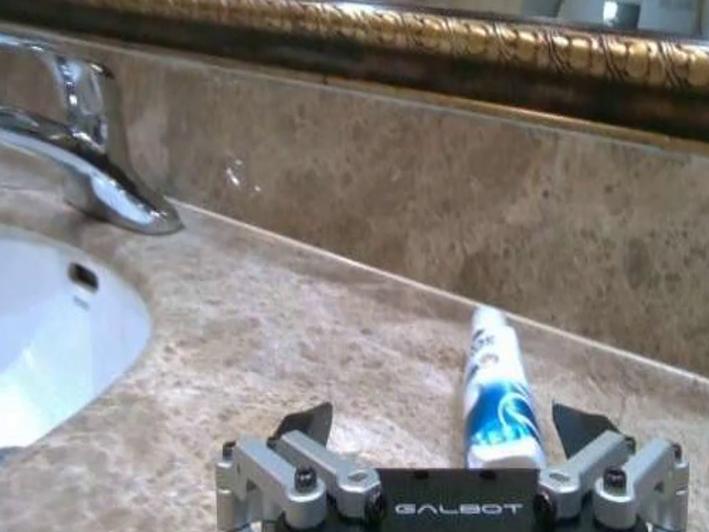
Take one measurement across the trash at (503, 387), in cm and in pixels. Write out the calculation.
Physical size ≈ 3.4 cm
Endpoints: (463, 389), (528, 386)
Apparent size = √((528 − 463)² + (389 − 386)²) = 65 px
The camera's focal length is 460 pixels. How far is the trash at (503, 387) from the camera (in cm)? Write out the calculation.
Depth = focal length × physical size / apparent size = 460 × 3.4 / 65 = 24.1 cm
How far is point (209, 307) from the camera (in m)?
0.35
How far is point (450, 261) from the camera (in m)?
0.41
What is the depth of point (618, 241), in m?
0.35
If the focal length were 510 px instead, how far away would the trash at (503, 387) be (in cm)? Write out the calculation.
Depth = focal length × physical size / apparent size = 510 × 3.4 / 65 = 26.7 cm
